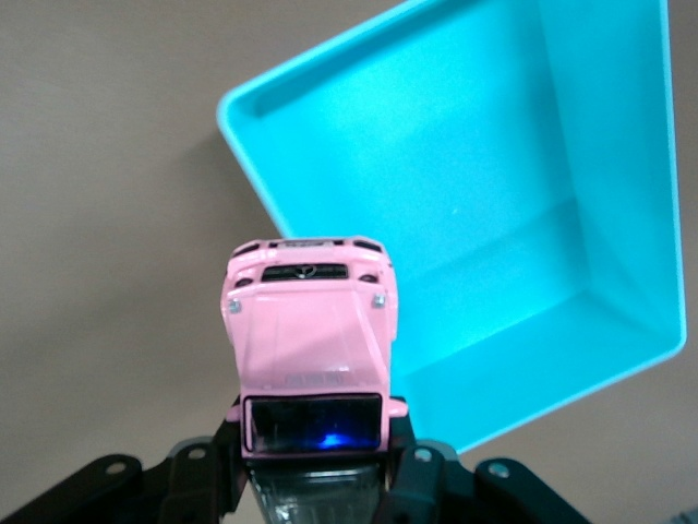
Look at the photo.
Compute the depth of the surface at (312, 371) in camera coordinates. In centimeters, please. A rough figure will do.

12 cm

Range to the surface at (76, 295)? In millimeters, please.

347 mm

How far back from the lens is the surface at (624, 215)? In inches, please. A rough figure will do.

14 in

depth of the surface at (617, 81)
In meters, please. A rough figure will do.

0.29 m

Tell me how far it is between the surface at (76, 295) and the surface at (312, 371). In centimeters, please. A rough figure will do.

31 cm

